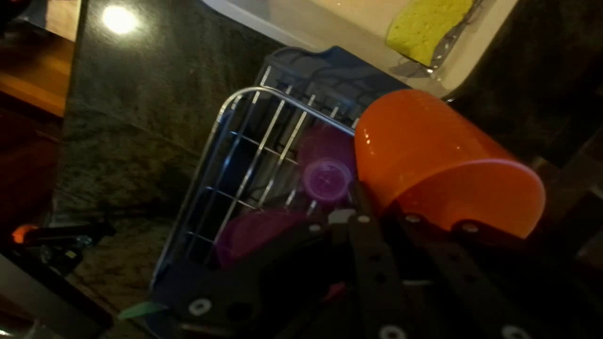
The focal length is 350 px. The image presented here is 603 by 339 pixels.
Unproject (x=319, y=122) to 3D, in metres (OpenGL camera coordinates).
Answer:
(0.019, 0.062, -0.444)

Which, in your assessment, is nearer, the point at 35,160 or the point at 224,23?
the point at 224,23

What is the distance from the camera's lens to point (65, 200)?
0.570 metres

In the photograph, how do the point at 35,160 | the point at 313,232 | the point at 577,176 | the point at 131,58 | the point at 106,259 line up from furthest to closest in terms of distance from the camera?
the point at 35,160, the point at 106,259, the point at 131,58, the point at 577,176, the point at 313,232

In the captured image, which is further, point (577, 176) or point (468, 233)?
point (577, 176)

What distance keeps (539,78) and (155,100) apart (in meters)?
0.513

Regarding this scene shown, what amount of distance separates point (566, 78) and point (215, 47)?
0.452 m

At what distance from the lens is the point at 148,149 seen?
521 millimetres

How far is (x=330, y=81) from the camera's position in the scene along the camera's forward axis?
0.438 m

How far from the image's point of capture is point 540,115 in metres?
0.459

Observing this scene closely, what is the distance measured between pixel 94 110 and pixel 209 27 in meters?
0.215

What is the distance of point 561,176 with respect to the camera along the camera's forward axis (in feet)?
1.420

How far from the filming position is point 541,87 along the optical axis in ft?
1.461

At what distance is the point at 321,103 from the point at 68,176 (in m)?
0.422

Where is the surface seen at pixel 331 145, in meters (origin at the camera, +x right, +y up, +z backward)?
(0.031, 0.029, -0.390)

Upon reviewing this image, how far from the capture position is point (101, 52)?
0.464 meters

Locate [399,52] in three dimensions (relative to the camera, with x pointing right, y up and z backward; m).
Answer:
(0.136, 0.169, -0.493)

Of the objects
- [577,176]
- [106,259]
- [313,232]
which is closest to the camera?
[313,232]

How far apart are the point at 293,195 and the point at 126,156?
274 mm

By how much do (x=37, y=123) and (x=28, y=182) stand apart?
0.320m

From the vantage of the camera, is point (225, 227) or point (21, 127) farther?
point (21, 127)

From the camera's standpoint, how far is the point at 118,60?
468 mm

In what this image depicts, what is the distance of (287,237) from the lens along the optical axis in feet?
0.378
